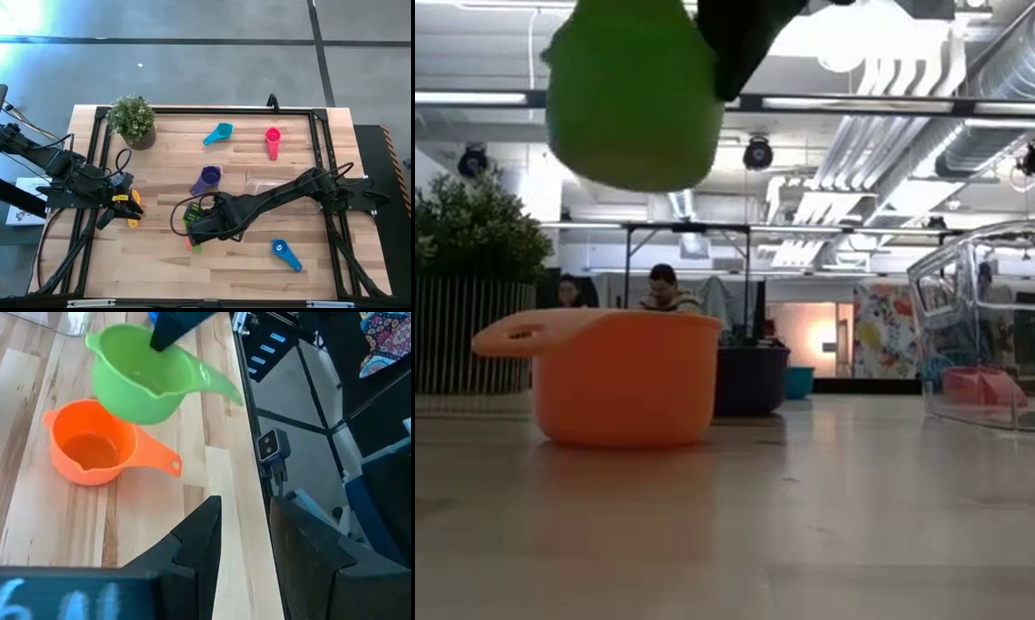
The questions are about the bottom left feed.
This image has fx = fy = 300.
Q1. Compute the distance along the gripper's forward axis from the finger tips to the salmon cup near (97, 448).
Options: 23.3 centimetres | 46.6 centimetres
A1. 23.3 centimetres

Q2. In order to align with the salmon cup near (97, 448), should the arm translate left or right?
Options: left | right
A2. left

